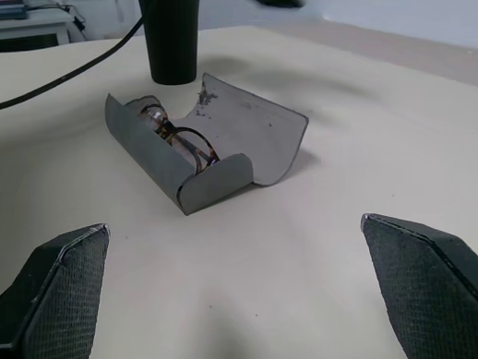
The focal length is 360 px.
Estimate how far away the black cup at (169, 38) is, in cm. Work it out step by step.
True span ≈ 6.2 cm
Endpoints: (146, 38), (197, 38)
Apparent span = 197 - 146 = 51 px
Distance from the camera = focal length × true span / apparent span = 360 × 6.2 / 51 = 43.8 cm
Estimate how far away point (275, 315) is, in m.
0.169
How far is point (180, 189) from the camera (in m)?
0.226
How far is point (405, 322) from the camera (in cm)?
8.1
